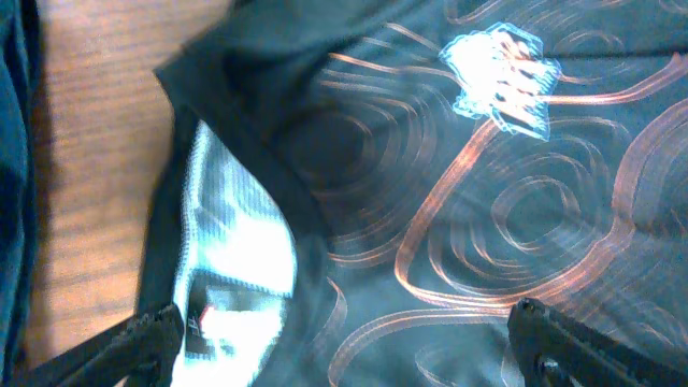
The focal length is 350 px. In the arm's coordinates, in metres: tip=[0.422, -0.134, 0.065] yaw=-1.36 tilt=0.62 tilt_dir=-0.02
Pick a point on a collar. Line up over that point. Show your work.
Collar: pixel (232, 258)
Going straight down, the gripper lands at: (318, 287)
Gap right in the picture ≈ -0.039 m
Gap up in the picture ≈ 0.012 m
Picture right, in the arm's axes = (cos(yaw), sin(yaw)) = (cos(-1.36), sin(-1.36)) = (0.209, -0.978)
Picture up, in the arm's axes = (-sin(yaw), cos(yaw)) = (0.978, 0.209)
Move = gap right × picture right + gap up × picture up = -0.039 × (0.209, -0.978) + 0.012 × (0.978, 0.209) = (0.004, 0.041) m
Target = tip + move = (0.422, -0.134) + (0.004, 0.041) = (0.426, -0.093) m
Length of the move = √(0.004² + 0.041²) = 0.041 m
Lined up already (within 0.02 m)? 0.041 ≥ 0.02, so no
